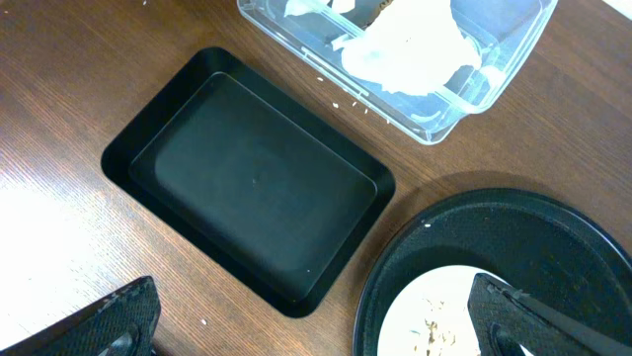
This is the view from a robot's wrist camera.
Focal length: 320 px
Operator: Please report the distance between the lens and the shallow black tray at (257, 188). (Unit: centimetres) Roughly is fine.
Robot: Somewhere near 37 centimetres.
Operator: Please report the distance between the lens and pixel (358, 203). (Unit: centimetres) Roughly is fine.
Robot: It's about 38 centimetres away.
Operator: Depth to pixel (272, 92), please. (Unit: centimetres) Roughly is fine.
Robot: It's about 38 centimetres away.
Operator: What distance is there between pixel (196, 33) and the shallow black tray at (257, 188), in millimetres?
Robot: My estimate is 220 millimetres.
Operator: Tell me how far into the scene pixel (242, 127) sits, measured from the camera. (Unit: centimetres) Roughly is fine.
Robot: Approximately 39 centimetres.
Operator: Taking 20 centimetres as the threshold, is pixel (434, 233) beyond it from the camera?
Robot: Yep
